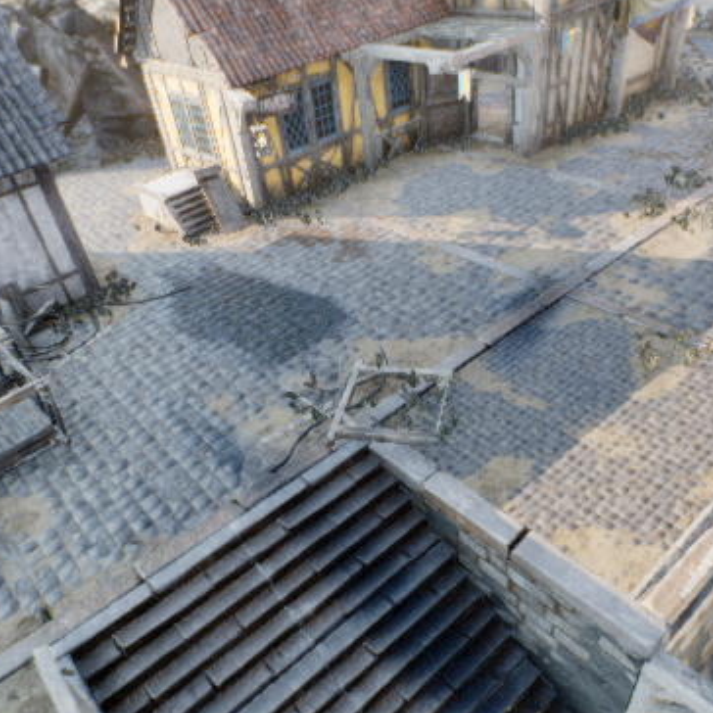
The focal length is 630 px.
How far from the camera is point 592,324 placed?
1025 cm

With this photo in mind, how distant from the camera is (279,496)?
7.93 meters

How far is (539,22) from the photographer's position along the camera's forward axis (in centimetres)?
1444

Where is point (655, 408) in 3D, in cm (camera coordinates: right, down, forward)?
(405, 73, 853)

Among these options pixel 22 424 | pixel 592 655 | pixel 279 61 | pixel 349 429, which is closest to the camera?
pixel 592 655

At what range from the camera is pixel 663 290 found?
1073 centimetres

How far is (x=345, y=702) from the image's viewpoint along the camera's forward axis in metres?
7.14

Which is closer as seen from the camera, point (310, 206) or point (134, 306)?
point (134, 306)

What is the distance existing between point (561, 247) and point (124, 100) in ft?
48.9

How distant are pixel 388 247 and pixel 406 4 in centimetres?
663

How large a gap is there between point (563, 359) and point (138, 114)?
1649cm

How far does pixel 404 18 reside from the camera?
15.6 meters

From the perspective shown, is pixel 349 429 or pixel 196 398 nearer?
pixel 349 429

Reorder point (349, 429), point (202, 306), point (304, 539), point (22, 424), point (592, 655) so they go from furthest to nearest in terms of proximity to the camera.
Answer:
point (202, 306) > point (22, 424) > point (349, 429) > point (304, 539) > point (592, 655)

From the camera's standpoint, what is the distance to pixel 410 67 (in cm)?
1651

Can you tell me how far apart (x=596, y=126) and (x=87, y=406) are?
14.2 m

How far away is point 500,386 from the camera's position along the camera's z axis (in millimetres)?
9260

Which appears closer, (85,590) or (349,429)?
(85,590)

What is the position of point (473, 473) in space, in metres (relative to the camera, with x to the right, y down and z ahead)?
(1.49, 1.52, 7.95)

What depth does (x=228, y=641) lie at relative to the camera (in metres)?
7.00

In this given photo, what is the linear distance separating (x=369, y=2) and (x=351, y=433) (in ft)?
37.6

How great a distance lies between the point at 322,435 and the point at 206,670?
3.34 meters

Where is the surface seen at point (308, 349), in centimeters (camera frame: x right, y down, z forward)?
(-81, -8, 1055)
